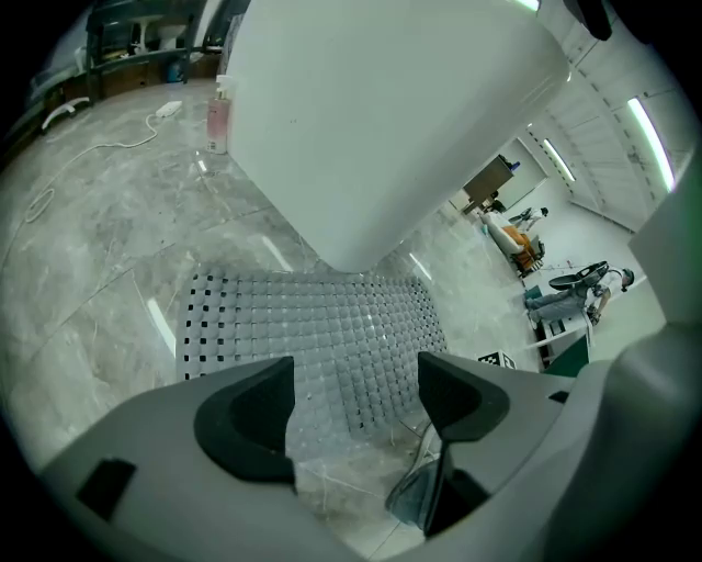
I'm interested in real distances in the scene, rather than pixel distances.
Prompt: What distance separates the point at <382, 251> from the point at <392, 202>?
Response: approx. 0.137 m

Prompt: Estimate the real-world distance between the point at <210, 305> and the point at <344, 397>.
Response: approx. 0.306 m

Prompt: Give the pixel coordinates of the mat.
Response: <319, 328>

